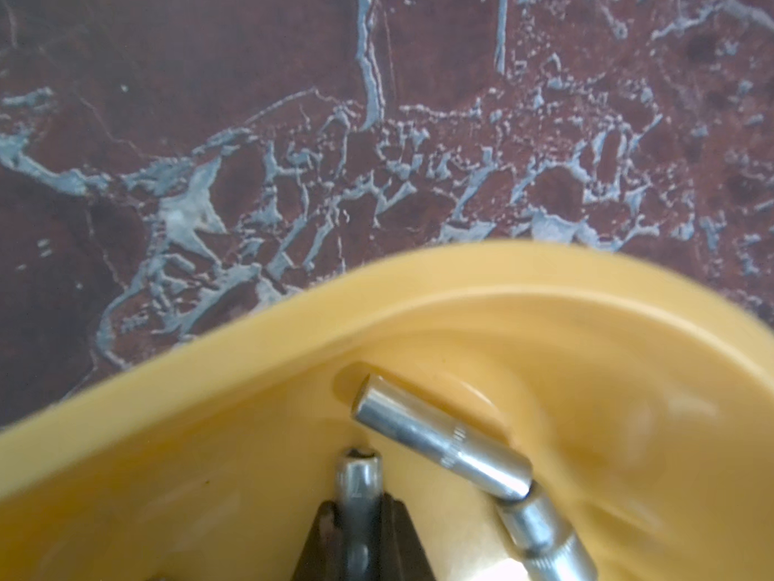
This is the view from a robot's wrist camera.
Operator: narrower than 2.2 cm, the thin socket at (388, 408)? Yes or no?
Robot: Yes
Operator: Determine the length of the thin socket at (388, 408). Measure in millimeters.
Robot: 47 mm
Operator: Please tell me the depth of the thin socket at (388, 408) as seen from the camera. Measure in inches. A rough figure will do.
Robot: 4 in
